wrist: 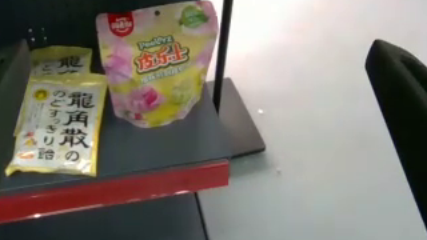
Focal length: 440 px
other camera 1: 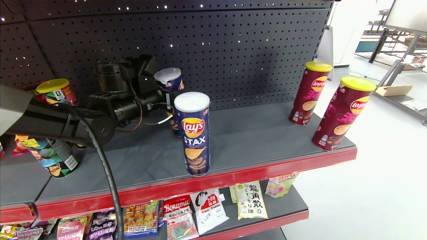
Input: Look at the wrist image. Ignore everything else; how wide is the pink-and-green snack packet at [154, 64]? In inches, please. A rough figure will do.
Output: about 7 inches
